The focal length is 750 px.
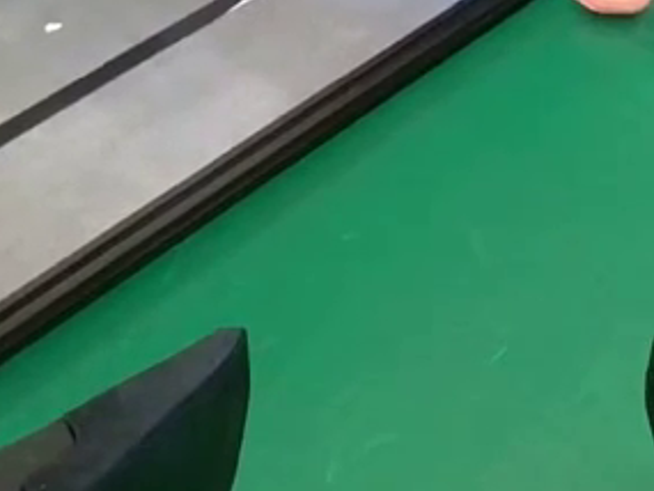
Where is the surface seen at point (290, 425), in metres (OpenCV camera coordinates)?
(-0.017, 0.084, 0.350)

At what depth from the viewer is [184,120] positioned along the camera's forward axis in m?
1.74

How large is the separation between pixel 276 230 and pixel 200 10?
1719 millimetres

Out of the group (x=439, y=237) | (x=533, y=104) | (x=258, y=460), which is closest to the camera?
(x=258, y=460)

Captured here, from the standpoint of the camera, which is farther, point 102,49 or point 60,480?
point 102,49

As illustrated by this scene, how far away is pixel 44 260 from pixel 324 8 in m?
0.95

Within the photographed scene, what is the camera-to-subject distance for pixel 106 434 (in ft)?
0.25

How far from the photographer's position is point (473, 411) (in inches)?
13.43

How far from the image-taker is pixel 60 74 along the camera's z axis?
6.220 ft

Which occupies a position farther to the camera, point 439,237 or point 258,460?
point 439,237

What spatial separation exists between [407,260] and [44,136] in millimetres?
1557

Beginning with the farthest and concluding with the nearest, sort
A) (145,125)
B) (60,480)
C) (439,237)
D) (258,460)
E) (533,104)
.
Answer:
(145,125)
(533,104)
(439,237)
(258,460)
(60,480)

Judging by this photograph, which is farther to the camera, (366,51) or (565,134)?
(366,51)

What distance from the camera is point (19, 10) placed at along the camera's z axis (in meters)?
2.09

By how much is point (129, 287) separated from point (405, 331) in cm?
15.2

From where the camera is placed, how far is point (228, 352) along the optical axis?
4.00 inches

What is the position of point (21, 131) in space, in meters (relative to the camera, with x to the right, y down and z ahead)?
(-0.715, -0.267, 1.781)

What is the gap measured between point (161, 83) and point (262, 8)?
14.20 inches

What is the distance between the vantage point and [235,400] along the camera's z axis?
0.10 metres

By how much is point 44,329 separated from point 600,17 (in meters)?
0.40

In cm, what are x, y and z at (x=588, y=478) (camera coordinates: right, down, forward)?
(11.4, 10.1, 31.7)

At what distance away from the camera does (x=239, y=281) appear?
40.2 centimetres

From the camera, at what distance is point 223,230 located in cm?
42.4
